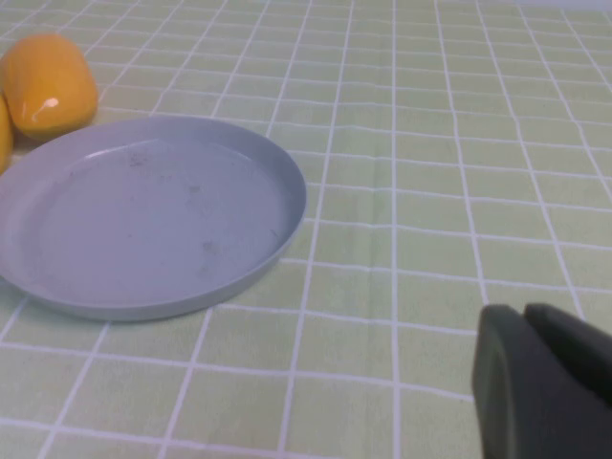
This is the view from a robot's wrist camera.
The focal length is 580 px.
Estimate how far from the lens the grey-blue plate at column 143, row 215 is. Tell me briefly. 35.8 cm, roughly.
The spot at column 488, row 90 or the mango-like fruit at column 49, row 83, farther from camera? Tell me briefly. The spot at column 488, row 90 lies farther out.
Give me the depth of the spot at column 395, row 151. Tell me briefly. Close to 42.9 cm.
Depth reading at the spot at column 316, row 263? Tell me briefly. Its depth is about 33.8 cm.
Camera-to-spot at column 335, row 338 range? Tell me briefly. 29.6 cm, roughly.
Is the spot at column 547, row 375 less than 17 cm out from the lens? Yes
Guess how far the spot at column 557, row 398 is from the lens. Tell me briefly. Around 8.0 cm.
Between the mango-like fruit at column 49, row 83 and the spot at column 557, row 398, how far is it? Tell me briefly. Roughly 40.4 cm in a straight line.
